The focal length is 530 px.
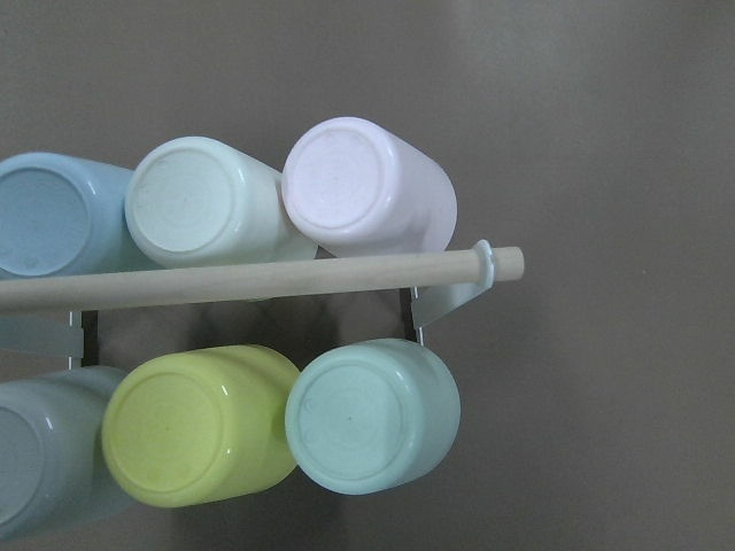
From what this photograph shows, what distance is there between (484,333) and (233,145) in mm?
228

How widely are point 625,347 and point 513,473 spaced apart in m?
0.124

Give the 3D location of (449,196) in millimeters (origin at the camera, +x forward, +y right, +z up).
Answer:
(287, 44, 44)

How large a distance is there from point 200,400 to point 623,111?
39.6cm

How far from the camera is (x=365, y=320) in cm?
37.6

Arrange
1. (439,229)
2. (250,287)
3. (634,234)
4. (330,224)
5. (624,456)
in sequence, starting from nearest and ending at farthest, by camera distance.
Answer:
(250,287), (330,224), (439,229), (624,456), (634,234)

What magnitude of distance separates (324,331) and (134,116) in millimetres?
210

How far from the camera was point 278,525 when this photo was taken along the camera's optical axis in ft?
1.129

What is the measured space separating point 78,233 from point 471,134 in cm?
29.5

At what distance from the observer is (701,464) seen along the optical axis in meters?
0.378

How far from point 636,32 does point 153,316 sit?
1.463 ft

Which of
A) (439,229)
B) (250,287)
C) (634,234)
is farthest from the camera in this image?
(634,234)

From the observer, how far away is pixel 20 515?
0.189 meters

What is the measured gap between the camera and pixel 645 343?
392mm

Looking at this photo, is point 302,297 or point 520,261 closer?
point 520,261

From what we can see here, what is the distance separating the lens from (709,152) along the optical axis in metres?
0.430

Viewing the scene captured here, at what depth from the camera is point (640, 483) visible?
37.1cm

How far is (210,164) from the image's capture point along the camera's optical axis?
0.721ft

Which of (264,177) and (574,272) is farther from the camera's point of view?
(574,272)

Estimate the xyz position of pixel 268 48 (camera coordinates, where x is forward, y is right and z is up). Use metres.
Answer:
(0.412, -0.077, 0.177)

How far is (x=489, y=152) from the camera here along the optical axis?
412mm

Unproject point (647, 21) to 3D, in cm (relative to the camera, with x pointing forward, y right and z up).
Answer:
(45.0, 23.6, 21.8)
